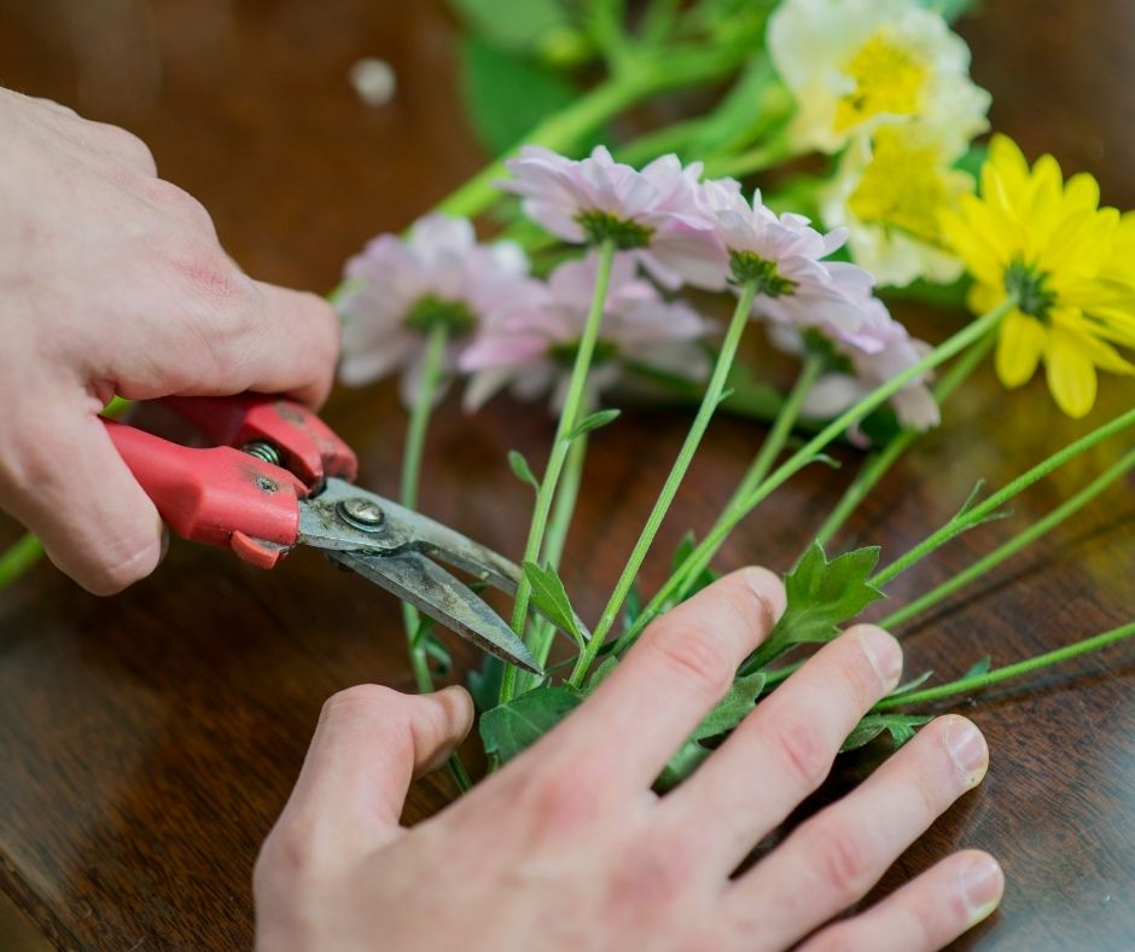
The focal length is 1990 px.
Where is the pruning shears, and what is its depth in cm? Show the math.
Position in the image: (313, 506)
Opposite edges: (106, 419), (537, 666)
Apparent size = √((537 − 106)² + (666 − 419)²) = 497 px
Physical size ≈ 13.8 cm
Depth = focal length × physical size ÷ apparent size = 1990 × 13.8 ÷ 497 = 55.3 cm
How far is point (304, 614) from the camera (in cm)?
61.6
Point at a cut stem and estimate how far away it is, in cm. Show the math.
Position in the image: (559, 448)
Opposite edges: (501, 702), (610, 242)
Apparent size = √((610 − 501)² + (702 − 242)²) = 473 px
Physical size ≈ 13.3 cm
Depth = focal length × physical size ÷ apparent size = 1990 × 13.3 ÷ 473 = 56.0 cm
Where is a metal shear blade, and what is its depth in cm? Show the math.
Position in the image: (441, 602)
Opposite edges: (332, 551), (542, 672)
Apparent size = √((542 − 332)² + (672 − 551)²) = 242 px
Physical size ≈ 6.7 cm
Depth = focal length × physical size ÷ apparent size = 1990 × 6.7 ÷ 242 = 55.1 cm
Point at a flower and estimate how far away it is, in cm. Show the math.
Position in the image: (562, 331)
Opposite edges: (460, 363), (697, 314)
Apparent size = √((697 − 460)² + (363 − 314)²) = 242 px
Physical size ≈ 7.7 cm
Depth = focal length × physical size ÷ apparent size = 1990 × 7.7 ÷ 242 = 63.3 cm
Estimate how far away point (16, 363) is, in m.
0.505
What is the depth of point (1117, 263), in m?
0.549
